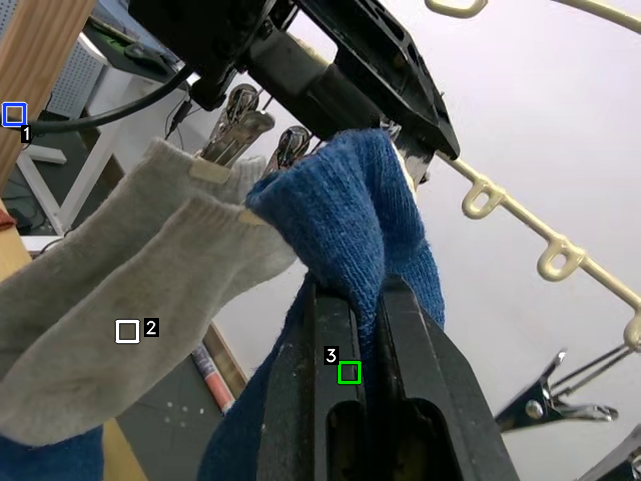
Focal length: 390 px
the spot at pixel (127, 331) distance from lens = 187 millimeters
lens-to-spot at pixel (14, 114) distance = 371 millimeters
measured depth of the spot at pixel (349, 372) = 62 millimeters
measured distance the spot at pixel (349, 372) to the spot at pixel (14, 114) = 451 millimeters
